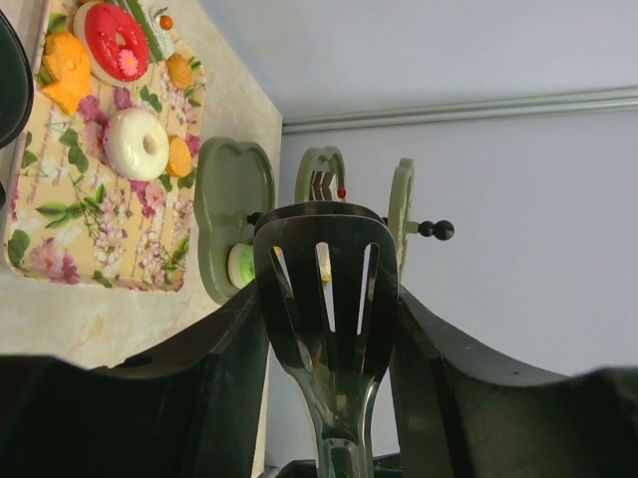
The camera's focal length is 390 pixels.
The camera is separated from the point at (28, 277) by 276 millimeters.
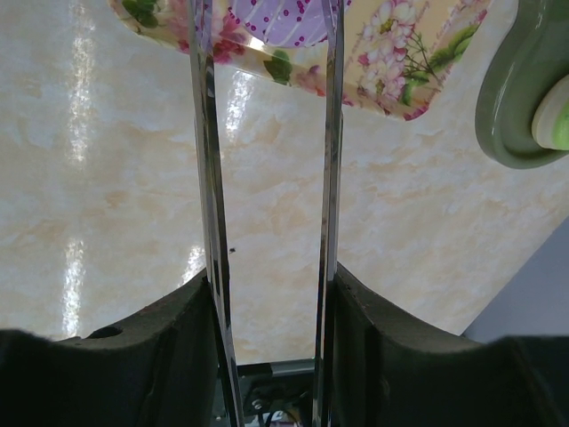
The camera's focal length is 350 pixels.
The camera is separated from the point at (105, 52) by 181 millimeters.
